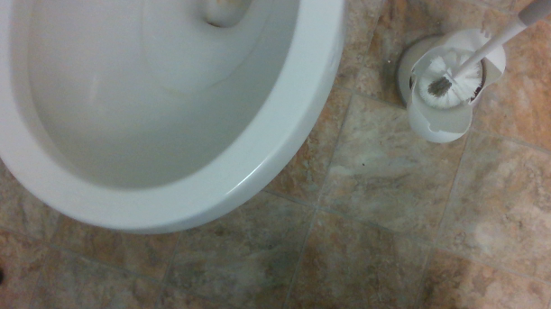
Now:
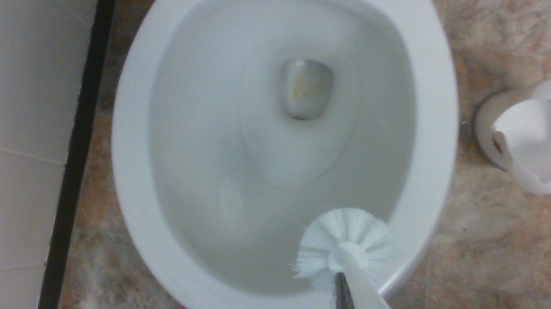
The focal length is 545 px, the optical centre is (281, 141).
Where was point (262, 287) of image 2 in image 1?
[109, 179]
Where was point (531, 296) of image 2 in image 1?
[411, 238]
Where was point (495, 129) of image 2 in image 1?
[413, 72]
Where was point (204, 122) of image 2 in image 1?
[93, 4]
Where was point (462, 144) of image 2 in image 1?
[381, 83]
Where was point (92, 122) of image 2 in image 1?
out of view
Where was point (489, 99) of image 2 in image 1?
[419, 41]
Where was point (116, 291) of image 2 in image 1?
hidden
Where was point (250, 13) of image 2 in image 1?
out of view
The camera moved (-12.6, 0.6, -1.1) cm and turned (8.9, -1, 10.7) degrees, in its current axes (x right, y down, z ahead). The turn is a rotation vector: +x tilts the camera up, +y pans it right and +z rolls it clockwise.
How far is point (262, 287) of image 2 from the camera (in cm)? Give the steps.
Match in image 1: (109, 179)
Lens distortion: small
Without the rotation = (109, 179) rotated by (-8.9, 1, -10.7) degrees = (133, 296)
Disparity in x = 133 - 262 = -129 px
Pixels from centre = 133 - 281 = -148 px
Depth = (focal length × move right - pixels from centre × move ahead) / disparity = (545 × (-12.6) - (-148) × (-1.1)) / (-129) = (-6867 - 162.8) / (-129) = -7029.8 / (-129) = 54.5 cm
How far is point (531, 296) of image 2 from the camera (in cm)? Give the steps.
Match in image 1: (411, 238)
Lens distortion: small
Without the rotation = (411, 238) rotated by (-8.9, 1, -10.7) degrees = (451, 300)
Disparity in x = 451 - 531 = -80 px
Pixels from centre = 451 - 281 = 170 px
Depth = (focal length × move right - pixels from centre × move ahead) / disparity = (545 × (-12.6) - 170 × (-1.1)) / (-80) = (-6867 - (-187)) / (-80) = -6680 / (-80) = 83.5 cm
